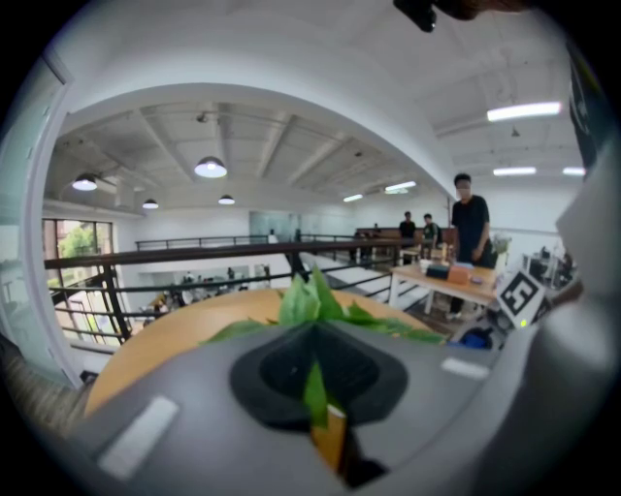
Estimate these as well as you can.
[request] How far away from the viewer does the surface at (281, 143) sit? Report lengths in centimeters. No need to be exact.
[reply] 364
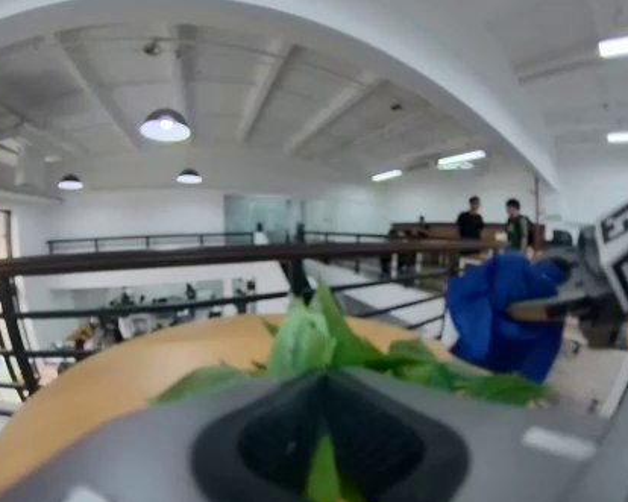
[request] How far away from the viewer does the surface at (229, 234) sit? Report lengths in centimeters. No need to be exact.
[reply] 627
